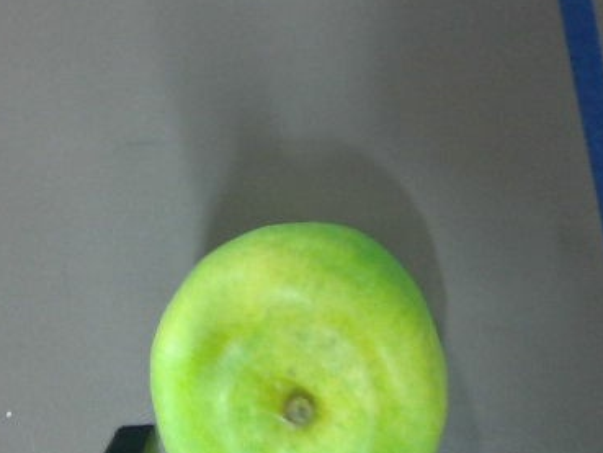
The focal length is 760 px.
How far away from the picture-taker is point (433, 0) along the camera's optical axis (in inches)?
8.11

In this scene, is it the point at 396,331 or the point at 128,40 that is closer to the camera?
the point at 396,331

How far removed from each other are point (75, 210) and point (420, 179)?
0.103 metres

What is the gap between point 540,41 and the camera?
20.6 centimetres

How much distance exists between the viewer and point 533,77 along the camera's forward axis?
0.682ft

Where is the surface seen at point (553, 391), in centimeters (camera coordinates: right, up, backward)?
(7.5, -4.9, -22.7)

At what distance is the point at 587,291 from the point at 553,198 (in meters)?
0.030

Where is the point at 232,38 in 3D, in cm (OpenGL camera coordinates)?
(-2.0, 5.4, -21.3)

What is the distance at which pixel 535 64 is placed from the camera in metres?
0.207

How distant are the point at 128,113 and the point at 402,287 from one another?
94 mm

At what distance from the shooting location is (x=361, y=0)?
0.208 metres

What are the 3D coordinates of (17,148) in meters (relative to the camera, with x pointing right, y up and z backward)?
(-0.084, 0.023, -0.227)

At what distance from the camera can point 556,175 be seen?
0.700ft

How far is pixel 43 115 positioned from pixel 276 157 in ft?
0.231

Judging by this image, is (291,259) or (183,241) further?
(183,241)

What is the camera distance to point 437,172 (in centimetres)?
21.6

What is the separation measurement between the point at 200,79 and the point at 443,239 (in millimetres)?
84

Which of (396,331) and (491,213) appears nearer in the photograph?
(396,331)

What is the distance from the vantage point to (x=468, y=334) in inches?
8.89

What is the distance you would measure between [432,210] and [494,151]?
2.4 cm

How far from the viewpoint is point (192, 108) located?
21.9cm
